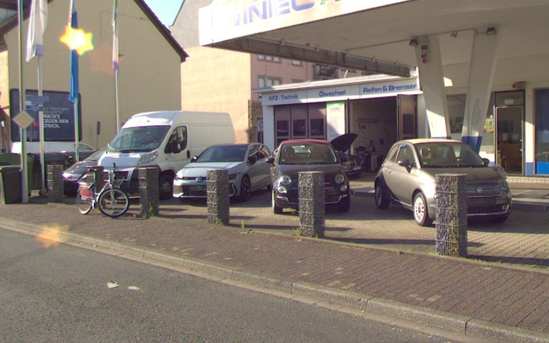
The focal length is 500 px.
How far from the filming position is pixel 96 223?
10.7 meters

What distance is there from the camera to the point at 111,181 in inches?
446

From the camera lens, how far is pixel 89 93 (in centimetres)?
3173

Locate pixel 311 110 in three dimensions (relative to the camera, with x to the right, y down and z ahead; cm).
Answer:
(177, -279, 2331)

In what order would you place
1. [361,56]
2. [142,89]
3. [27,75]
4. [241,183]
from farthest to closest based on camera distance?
[142,89] → [27,75] → [361,56] → [241,183]

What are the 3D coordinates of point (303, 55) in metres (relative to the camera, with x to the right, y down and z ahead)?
(0.81, -3.05, 13.43)

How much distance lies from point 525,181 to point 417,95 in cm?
553

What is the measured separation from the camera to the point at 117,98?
3291 cm

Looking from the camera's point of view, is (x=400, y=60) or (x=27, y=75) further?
(x=27, y=75)

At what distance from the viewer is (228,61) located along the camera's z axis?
140 ft

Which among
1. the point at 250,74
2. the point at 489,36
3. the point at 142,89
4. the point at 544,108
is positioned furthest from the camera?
the point at 250,74

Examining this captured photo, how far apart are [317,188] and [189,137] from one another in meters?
7.99

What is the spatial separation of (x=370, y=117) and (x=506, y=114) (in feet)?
20.2

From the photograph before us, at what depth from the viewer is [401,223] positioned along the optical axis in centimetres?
903

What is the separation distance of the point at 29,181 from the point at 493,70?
14.5 m

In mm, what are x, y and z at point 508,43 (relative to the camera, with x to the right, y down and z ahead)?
(6305, -3335, 12918)

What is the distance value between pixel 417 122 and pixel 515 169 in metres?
4.30

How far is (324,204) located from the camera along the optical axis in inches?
307

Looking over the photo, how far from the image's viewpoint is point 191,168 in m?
12.7

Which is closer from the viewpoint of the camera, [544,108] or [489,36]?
[489,36]

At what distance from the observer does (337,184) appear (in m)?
10.1

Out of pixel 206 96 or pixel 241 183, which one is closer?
pixel 241 183

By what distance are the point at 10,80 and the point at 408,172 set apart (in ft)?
85.4
